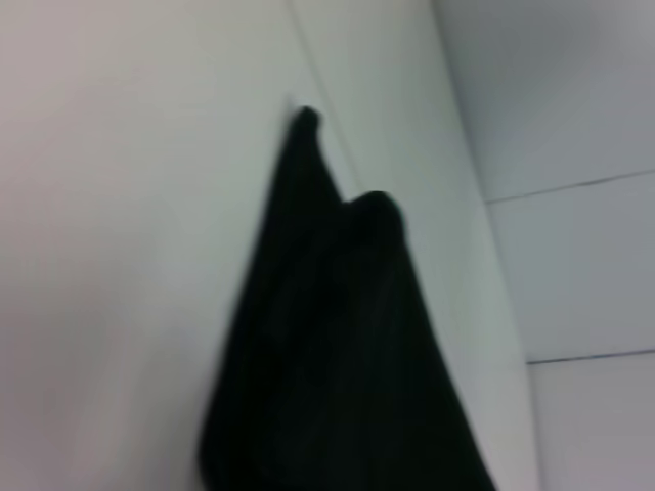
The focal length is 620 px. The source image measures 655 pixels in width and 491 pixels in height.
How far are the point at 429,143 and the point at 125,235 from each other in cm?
51.7

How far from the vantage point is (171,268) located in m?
0.183

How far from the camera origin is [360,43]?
0.451 metres

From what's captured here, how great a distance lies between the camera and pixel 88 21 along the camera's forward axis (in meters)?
0.169

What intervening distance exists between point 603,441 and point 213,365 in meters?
1.065

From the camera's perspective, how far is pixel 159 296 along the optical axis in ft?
0.573

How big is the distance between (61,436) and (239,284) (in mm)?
94

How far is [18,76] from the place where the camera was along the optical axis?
142mm

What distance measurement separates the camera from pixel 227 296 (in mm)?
210

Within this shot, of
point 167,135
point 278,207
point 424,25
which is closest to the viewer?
point 167,135

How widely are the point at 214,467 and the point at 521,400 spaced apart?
946mm

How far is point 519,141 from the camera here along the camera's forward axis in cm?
95.0

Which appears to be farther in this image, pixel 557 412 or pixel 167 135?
pixel 557 412

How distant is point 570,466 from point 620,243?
1.263 feet

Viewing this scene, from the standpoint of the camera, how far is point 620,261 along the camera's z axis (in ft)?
3.471

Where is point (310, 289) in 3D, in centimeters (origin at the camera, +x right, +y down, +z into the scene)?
(-0.4, 1.6, 25.2)

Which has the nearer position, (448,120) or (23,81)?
(23,81)

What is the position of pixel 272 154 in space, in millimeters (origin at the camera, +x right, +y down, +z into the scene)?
(-21, -41, 269)

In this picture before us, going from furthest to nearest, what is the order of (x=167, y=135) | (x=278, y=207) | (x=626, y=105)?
(x=626, y=105)
(x=278, y=207)
(x=167, y=135)

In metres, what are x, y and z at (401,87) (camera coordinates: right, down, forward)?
(0.073, -0.146, 0.559)

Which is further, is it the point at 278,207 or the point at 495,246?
the point at 495,246

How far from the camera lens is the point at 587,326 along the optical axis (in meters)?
1.161

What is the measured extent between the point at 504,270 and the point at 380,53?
697mm
